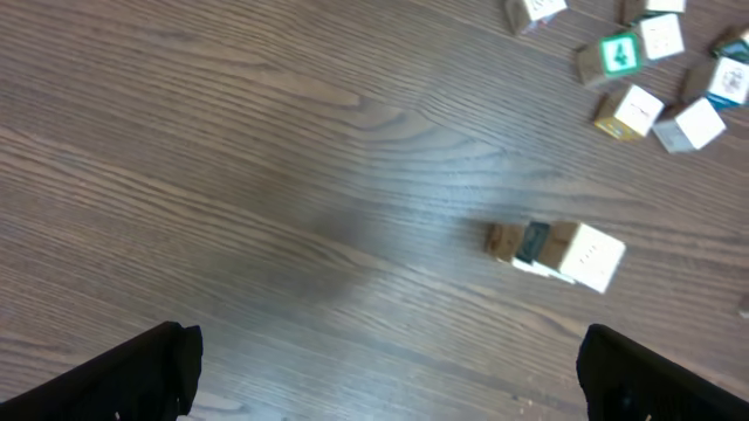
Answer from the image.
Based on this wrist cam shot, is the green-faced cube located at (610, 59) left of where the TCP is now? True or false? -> false
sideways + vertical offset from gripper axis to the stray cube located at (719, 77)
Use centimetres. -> 27.7 centimetres to the right, 3.5 centimetres up
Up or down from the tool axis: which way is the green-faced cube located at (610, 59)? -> up
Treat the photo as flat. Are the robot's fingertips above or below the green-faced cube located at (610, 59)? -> below
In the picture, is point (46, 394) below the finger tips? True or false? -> true
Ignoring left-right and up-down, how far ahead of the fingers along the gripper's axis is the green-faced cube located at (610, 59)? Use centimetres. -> 25.2 centimetres
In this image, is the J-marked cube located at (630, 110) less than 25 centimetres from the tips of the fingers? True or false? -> false
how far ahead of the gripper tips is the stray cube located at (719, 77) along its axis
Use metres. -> 0.251 metres
